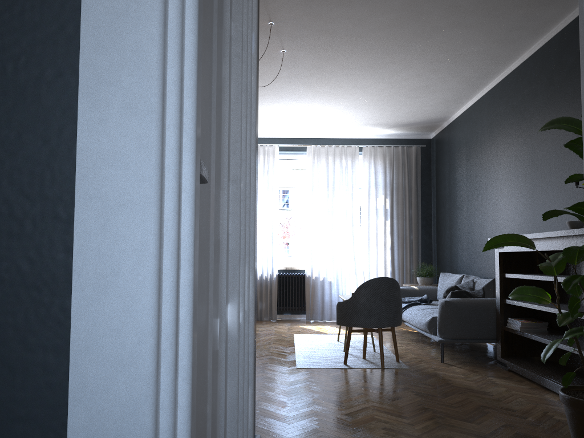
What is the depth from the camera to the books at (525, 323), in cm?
434.1
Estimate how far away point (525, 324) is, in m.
4.339
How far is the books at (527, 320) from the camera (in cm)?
434.1
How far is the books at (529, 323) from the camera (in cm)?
434.1
